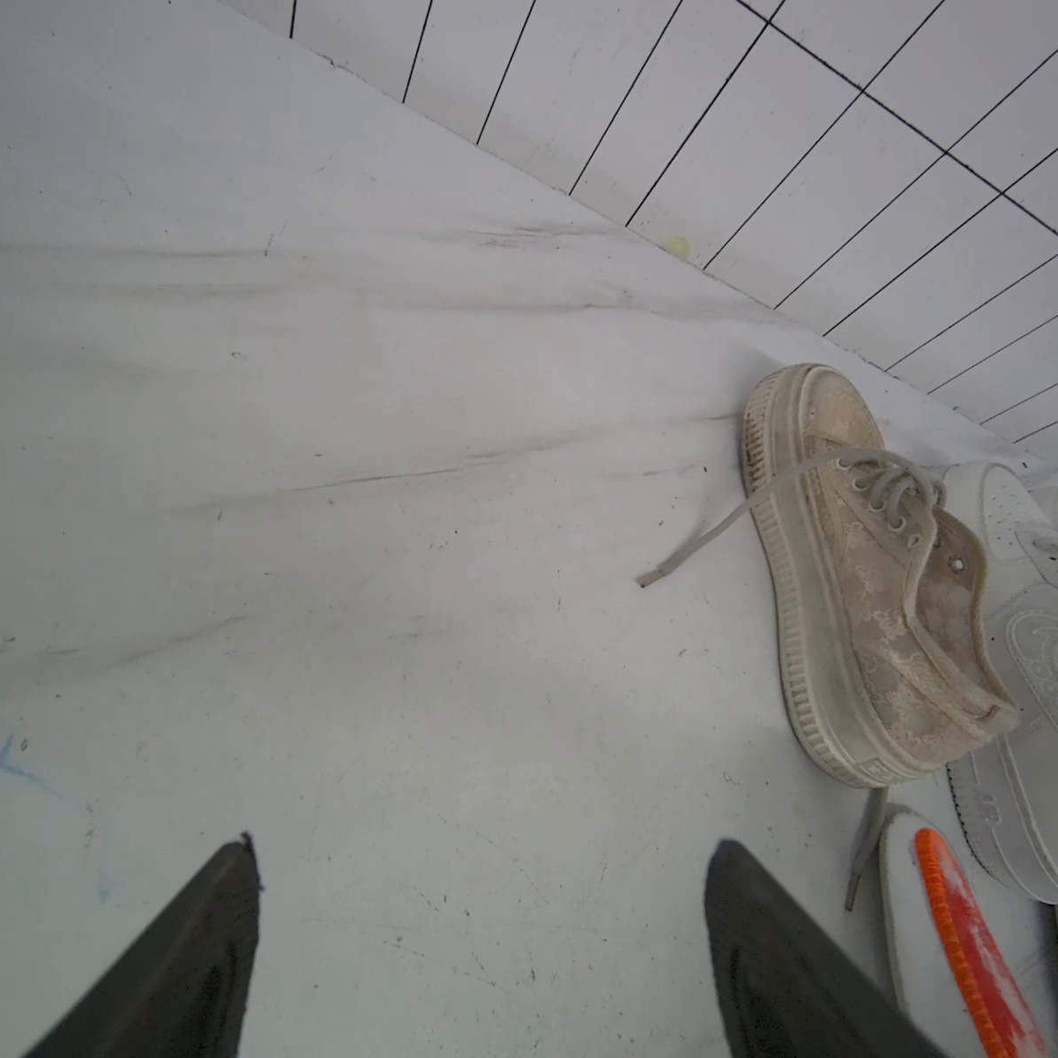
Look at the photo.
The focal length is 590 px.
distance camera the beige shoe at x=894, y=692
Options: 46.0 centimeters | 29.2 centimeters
29.2 centimeters

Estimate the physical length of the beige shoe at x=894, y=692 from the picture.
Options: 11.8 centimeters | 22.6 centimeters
22.6 centimeters

